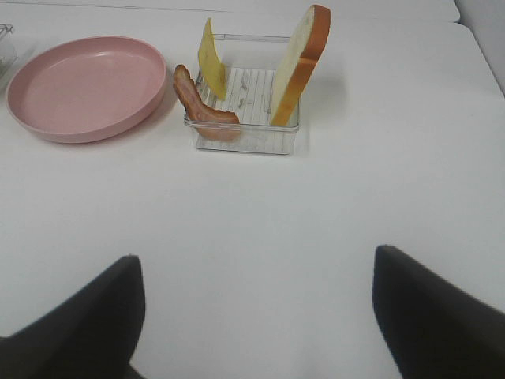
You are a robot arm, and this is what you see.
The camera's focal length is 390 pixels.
- If you traced a finger across the picture starting from its right side, would it hit the bread seen at (308, 41) after the bacon strip seen at (199, 112)?
- No.
- Reading the scene left to right like a line of text, which comes first, the bacon strip seen at (199, 112) or the bread seen at (308, 41)?
- The bacon strip.
